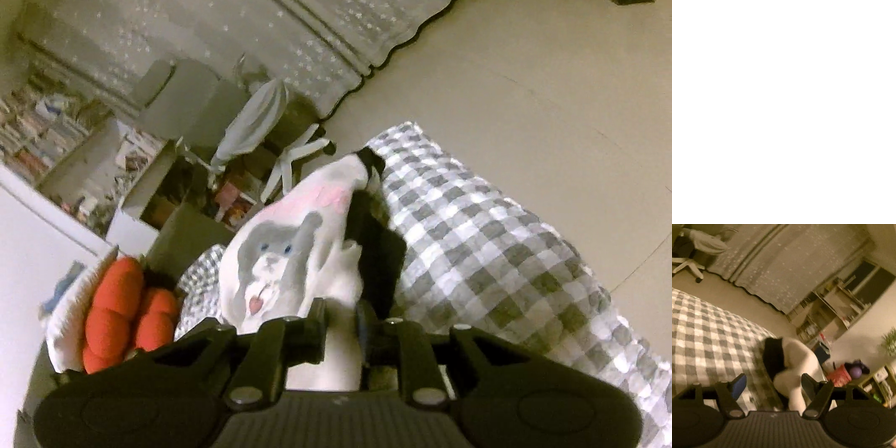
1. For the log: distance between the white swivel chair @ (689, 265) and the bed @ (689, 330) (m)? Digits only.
1.24
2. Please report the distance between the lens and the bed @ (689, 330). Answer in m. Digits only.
0.17
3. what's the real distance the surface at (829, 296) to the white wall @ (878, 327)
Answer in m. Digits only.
1.09
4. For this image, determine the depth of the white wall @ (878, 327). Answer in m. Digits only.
1.40
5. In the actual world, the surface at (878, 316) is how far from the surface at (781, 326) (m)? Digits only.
1.42
